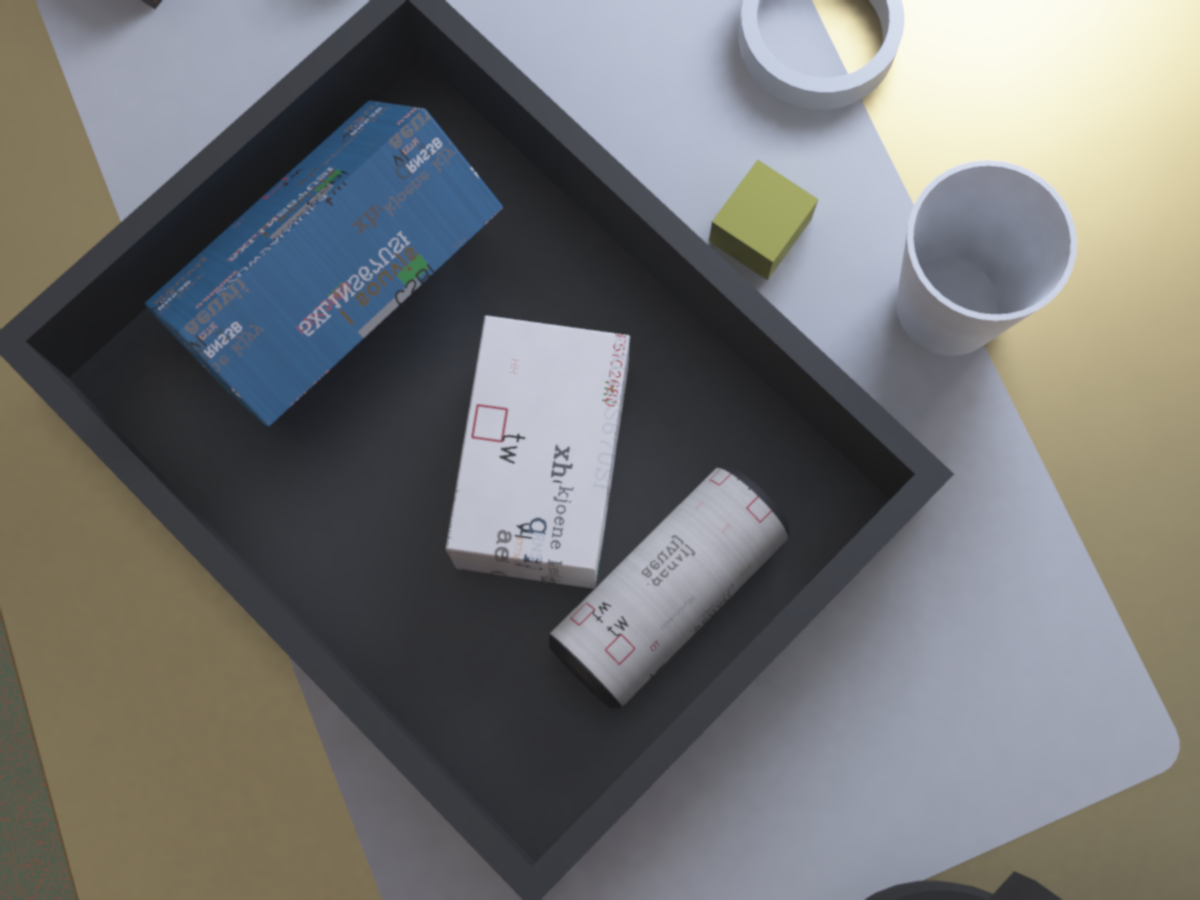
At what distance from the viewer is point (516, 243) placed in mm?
955

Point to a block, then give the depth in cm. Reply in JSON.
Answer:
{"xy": [762, 219], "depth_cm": 92.7}

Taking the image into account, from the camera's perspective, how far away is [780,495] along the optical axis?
0.92 meters

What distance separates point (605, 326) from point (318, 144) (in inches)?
7.68

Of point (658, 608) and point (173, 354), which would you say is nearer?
point (658, 608)

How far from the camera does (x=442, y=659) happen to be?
90.2cm

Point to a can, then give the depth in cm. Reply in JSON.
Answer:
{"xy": [669, 586], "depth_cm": 85.8}

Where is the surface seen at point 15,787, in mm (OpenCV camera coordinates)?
(-531, 307, 1530)

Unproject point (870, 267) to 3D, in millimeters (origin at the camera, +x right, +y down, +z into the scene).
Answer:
(153, -103, 955)

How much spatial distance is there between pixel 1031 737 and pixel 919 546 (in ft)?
0.38

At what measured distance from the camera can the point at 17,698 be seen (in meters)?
1.55

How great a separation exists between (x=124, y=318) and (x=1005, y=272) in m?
0.49

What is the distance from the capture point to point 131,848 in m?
0.88

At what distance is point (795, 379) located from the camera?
34.95 inches

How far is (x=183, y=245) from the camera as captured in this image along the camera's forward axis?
92.4cm

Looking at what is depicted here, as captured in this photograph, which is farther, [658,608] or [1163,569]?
[1163,569]

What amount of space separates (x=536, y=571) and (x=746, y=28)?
13.22 inches

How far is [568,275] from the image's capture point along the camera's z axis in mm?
951
